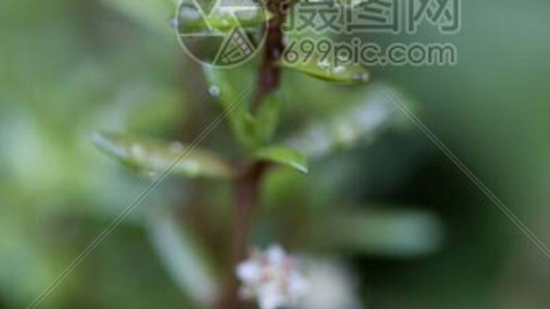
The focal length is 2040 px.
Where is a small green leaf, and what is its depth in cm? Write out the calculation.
Location: (163, 156)
Endpoints: (92, 140), (232, 171)
Size in the image = √((232 - 92)² + (171 - 140)²) = 143 px
Actual size ≈ 1.0 cm
Depth = focal length × actual size / size in the image = 2040 × 1.0 / 143 = 14.3 cm
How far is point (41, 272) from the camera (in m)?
0.185
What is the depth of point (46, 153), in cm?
18.5
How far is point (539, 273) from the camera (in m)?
0.210
